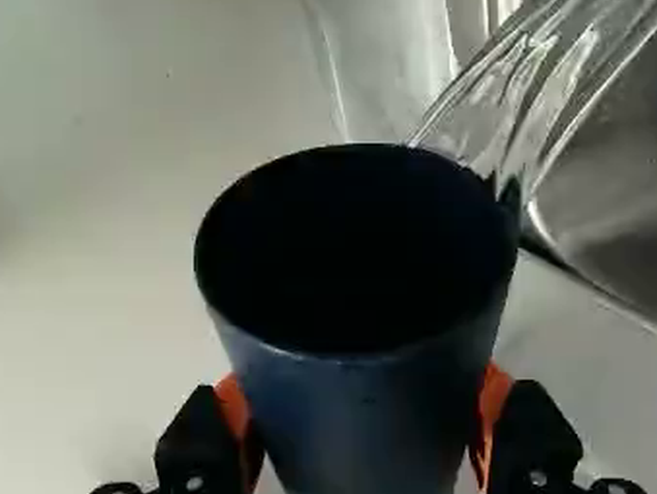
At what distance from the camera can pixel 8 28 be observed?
36.3 centimetres

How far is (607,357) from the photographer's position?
0.307 metres

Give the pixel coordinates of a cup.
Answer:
[376, 438]

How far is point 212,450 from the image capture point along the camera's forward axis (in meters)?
0.124

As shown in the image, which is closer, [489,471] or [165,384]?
[489,471]

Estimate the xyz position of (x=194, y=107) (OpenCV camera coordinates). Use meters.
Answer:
(-0.114, -0.119, 0.418)

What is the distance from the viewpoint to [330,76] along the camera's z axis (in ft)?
1.398

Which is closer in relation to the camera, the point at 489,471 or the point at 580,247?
the point at 489,471

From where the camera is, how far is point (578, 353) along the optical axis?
339 mm

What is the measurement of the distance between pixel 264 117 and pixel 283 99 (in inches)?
0.93

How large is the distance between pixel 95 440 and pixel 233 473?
0.465 meters

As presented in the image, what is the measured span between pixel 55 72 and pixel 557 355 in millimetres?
459

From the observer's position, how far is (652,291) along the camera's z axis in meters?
0.274

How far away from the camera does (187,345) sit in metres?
0.500

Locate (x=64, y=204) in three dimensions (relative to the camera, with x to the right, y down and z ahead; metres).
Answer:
(-0.223, -0.035, 0.415)

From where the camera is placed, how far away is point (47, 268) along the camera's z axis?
430mm

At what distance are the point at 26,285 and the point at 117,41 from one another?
0.225 m

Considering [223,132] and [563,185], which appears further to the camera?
[223,132]
